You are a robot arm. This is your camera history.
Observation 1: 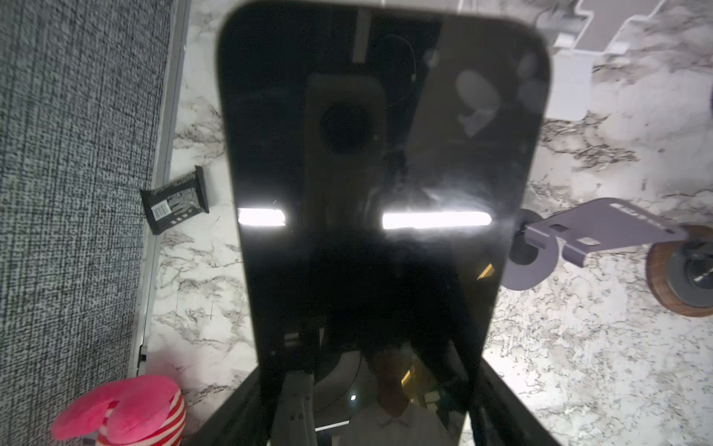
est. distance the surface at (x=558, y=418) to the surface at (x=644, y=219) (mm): 245
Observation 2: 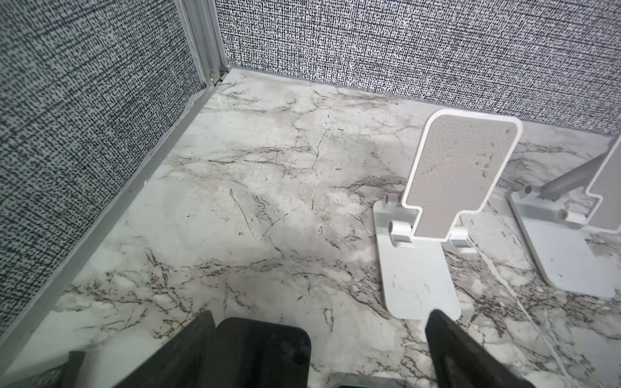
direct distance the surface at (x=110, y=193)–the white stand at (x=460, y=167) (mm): 370
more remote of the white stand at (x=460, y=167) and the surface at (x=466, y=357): white stand at (x=460, y=167)
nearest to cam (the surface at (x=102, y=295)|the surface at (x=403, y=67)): surface at (x=102, y=295)
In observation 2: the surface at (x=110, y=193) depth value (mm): 265
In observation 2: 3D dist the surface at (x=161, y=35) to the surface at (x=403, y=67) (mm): 384
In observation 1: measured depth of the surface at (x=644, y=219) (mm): 156
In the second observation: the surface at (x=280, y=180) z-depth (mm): 244
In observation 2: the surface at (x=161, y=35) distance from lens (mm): 311
